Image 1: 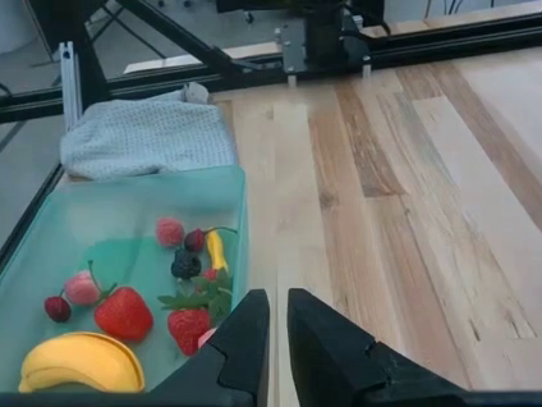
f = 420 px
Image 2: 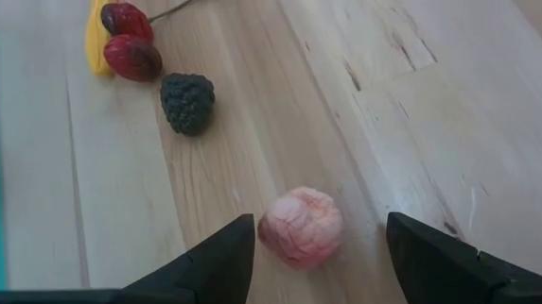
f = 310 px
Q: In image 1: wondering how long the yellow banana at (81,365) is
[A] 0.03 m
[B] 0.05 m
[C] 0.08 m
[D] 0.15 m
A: [C] 0.08 m
